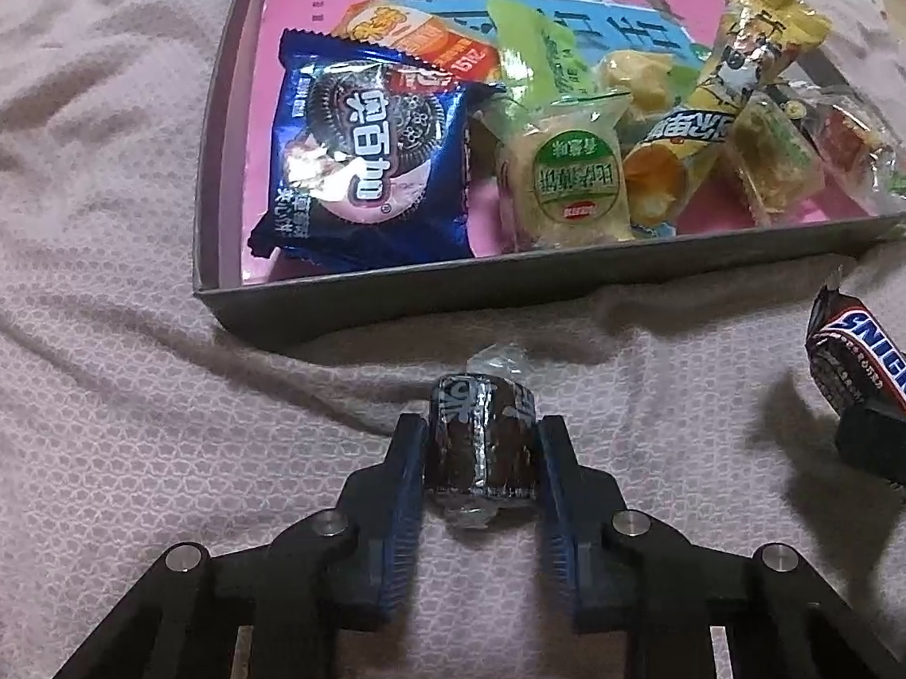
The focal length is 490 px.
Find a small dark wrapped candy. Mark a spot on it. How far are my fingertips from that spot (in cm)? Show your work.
Where the fingertips would meet: at (485, 431), depth ≈ 13.1 cm
Small dark wrapped candy: at (485, 435), depth ≈ 10.8 cm
Forward = object depth - fingertip depth = 10.8 - 13.1 = -2.3 cm
Right of the fingertips ≈ 0.0 cm
Down from the fingertips ≈ -0.5 cm
Distance = √(forward² + right² + down²) = √((-2.3)² + 0.0² + (-0.5)²) = 2.4 cm
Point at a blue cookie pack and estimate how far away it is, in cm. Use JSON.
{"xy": [372, 164], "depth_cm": 11.9}
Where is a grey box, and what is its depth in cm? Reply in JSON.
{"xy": [415, 300], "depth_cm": 11.7}
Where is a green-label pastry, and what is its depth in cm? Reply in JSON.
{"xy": [567, 179], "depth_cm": 12.6}
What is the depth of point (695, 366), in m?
0.14
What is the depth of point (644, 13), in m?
0.23
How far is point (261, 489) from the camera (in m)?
0.10
